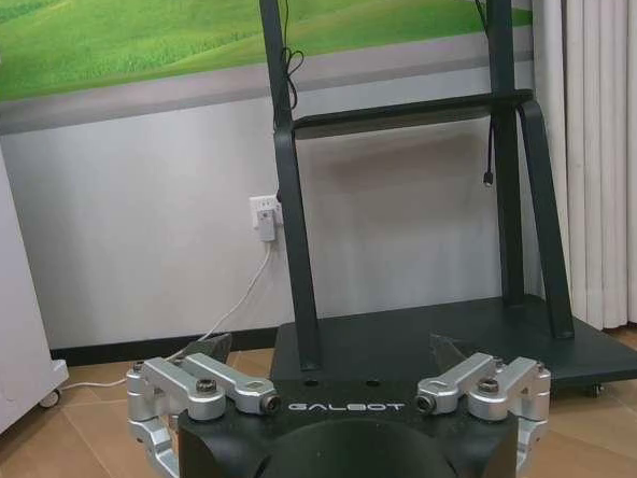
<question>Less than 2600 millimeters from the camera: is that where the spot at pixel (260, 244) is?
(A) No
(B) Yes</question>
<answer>(B) Yes</answer>
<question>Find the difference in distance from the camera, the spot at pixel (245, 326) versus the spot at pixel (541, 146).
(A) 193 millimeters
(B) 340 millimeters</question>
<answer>(B) 340 millimeters</answer>
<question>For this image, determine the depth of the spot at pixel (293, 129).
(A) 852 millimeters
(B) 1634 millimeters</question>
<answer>(A) 852 millimeters</answer>
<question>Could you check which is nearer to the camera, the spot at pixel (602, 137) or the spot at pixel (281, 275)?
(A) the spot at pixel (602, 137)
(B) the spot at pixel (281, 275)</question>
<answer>(A) the spot at pixel (602, 137)</answer>
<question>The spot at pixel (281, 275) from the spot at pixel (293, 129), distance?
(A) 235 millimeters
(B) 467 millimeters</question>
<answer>(B) 467 millimeters</answer>
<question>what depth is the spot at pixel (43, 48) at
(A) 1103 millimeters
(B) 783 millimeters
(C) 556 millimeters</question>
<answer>(A) 1103 millimeters</answer>
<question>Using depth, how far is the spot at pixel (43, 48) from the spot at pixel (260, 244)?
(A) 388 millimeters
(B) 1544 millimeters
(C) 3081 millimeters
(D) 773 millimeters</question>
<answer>(D) 773 millimeters</answer>
